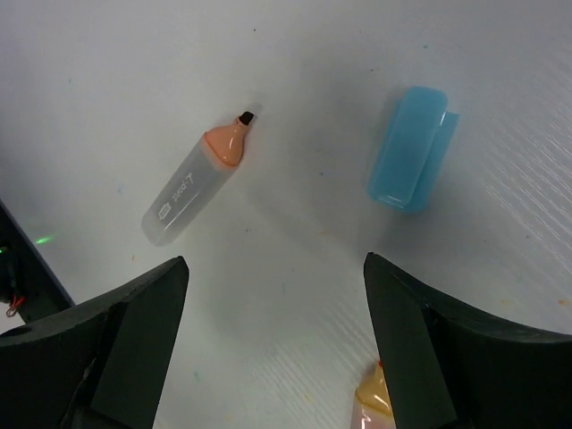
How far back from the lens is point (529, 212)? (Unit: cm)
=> 12.3 cm
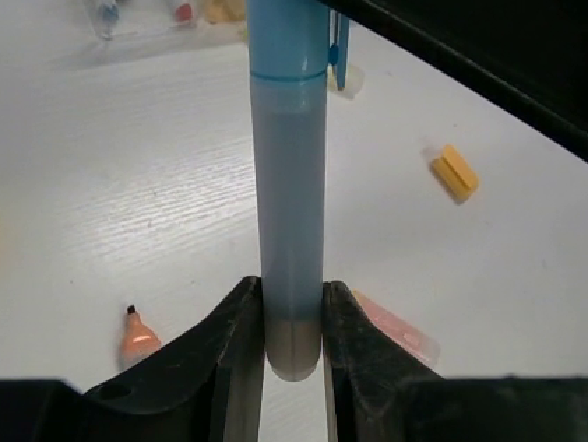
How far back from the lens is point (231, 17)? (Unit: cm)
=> 42.0 cm
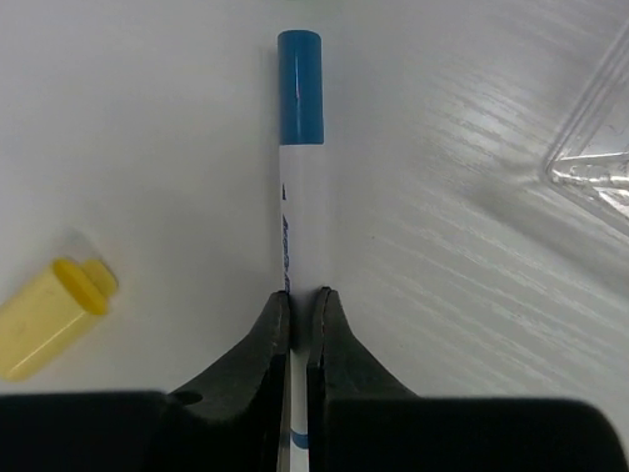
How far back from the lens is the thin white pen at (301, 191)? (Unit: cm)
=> 13.5 cm
